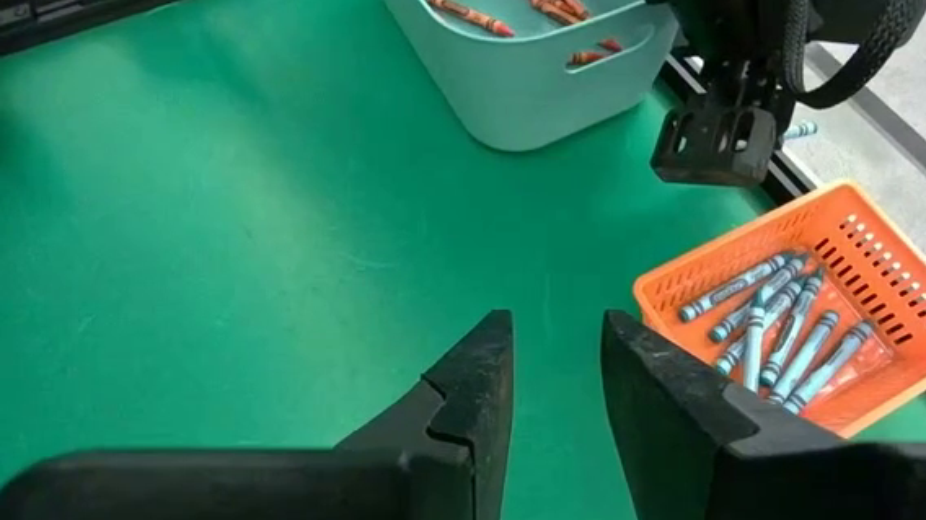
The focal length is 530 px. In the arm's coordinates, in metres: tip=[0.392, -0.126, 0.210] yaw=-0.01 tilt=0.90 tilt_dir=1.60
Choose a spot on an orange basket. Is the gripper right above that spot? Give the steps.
Orange basket: pixel (881, 279)
Spot straight below the gripper: (554, 480)
Gap right in the image ≈ 0.192 m
Gap up in the image ≈ 0.103 m
Image right, in the arm's axes = (cos(yaw), sin(yaw)) = (cos(-0.01), sin(-0.01)) = (1.000, -0.010)
Image up, in the arm's axes = (-sin(yaw), cos(yaw)) = (0.010, 1.000)
Move = gap right × image right + gap up × image up = 0.192 × (1.000, -0.010) + 0.103 × (0.010, 1.000) = (0.193, 0.101) m
New position = tip + move = (0.392, -0.126) + (0.193, 0.101) = (0.585, -0.025) m
Distance to move = √(0.193² + 0.101²) = 0.218 m
Lined up (within 0.02 m)? 0.218 ≥ 0.02, so no
